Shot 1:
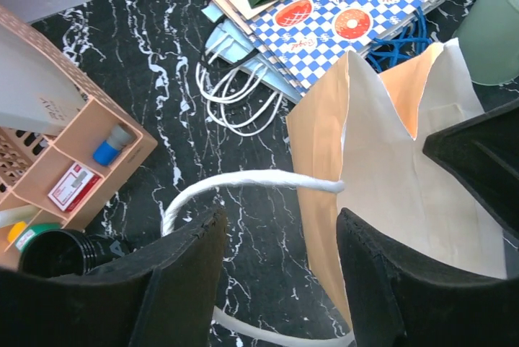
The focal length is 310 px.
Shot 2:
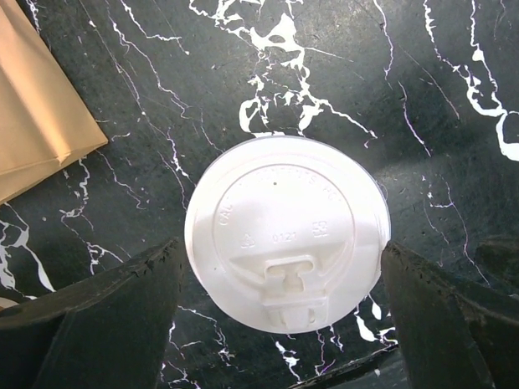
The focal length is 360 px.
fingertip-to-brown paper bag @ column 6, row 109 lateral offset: left: 0.126 m
